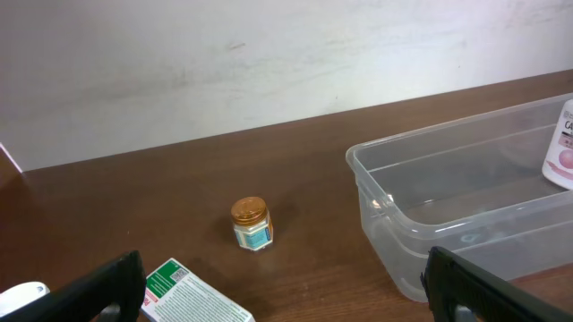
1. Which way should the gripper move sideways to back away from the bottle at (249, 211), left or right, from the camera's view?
Right
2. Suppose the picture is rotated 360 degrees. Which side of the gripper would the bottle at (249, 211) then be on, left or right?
Left
